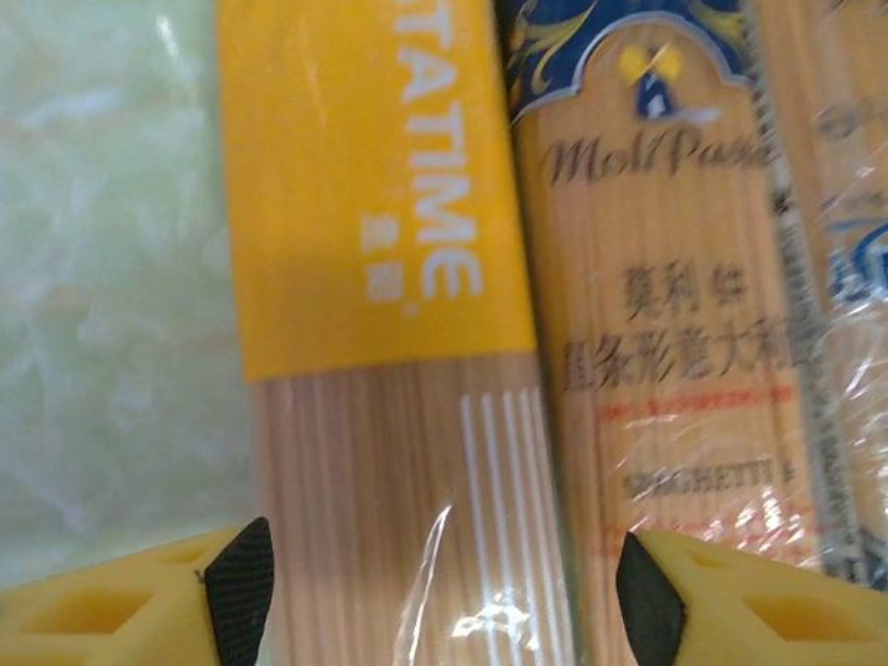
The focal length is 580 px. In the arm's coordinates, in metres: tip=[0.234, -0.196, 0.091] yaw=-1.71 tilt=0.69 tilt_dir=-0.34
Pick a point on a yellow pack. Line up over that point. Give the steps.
Yellow pack: at (381, 283)
Spot straight below the gripper: (417, 495)
Offset right in the image ≈ -0.010 m
Offset up in the image ≈ 0.052 m
Image right, in the arm's axes = (cos(yaw), sin(yaw)) = (cos(-1.71), sin(-1.71)) = (-0.139, -0.990)
Image up, in the arm's axes = (-sin(yaw), cos(yaw)) = (0.990, -0.139)
Move = offset right * image right + offset up * image up = -0.010 * (-0.139, -0.990) + 0.052 * (0.990, -0.139) = (0.053, 0.003) m
New position = tip + move = (0.234, -0.196) + (0.053, 0.003) = (0.287, -0.193) m
Length of the move = sqrt(0.053^2 + 0.003^2) = 0.053 m
Lined up to begin with (within 0.02 m)? 0.053 >= 0.02, so no
